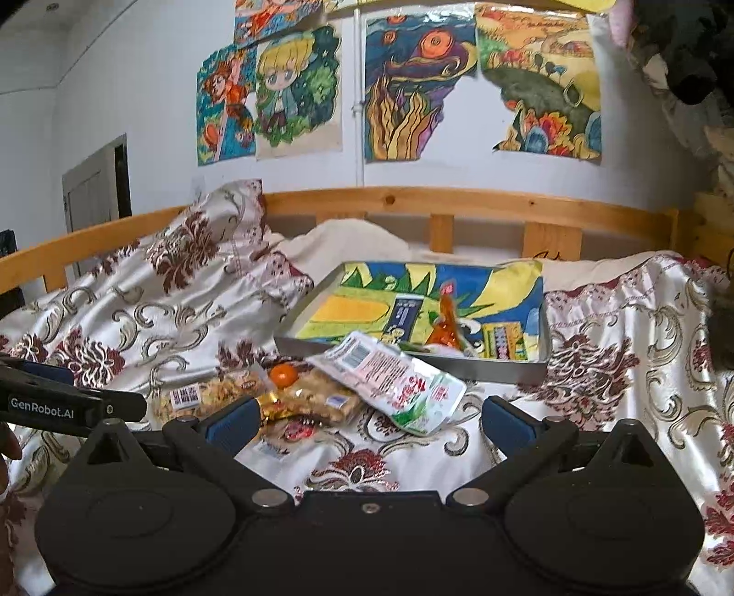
Could you estimate how much farther point (414, 162) is from the camera than point (554, 361)? No need to be exact. -> Looks like 31 centimeters.
Report the point-to-point distance between point (462, 479) and point (554, 361). No need to be exact. -> 23 centimeters or so.
Estimate the depth separation of point (113, 169) relative to point (502, 141). No need to be exact. -> Point (113, 169) is 40 centimeters farther back.
From where this photo was taken, how far away is point (518, 268)? No need to be exact. -> Approximately 53 centimeters.
Please report the distance between the lens and point (290, 322). No need to be exact. -> Point (290, 322) sits about 49 centimeters away.
the depth at point (462, 479)? No need to be exact. -> Estimated at 23 centimeters.
Any idea how far point (290, 322) is from point (502, 141)? No need to be exact. -> About 55 centimeters, straight-line.
Estimate the real-world distance between point (113, 169) and point (414, 162). No need to be exact. -> About 121 centimeters apart.
